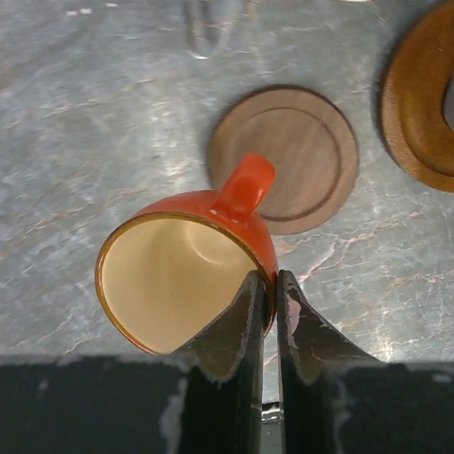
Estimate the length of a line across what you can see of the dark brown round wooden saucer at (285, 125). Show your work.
Real span ≈ 8.7 cm
Opposite edges: (229, 111), (345, 202)
Span in pixels = √((345 − 229)² + (202 − 111)²) = 147 px
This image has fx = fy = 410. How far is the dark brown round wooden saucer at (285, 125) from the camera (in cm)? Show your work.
Distance = focal length × real span / span in pixels = 410 × 8.7 / 147 = 24.3 cm
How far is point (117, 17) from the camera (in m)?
0.21
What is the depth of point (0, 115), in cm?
22.9
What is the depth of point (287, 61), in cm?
22.5
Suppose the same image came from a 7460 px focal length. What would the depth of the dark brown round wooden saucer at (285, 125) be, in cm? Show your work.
Distance = focal length × real span / span in pixels = 7460 × 8.7 / 147 = 441.5 cm
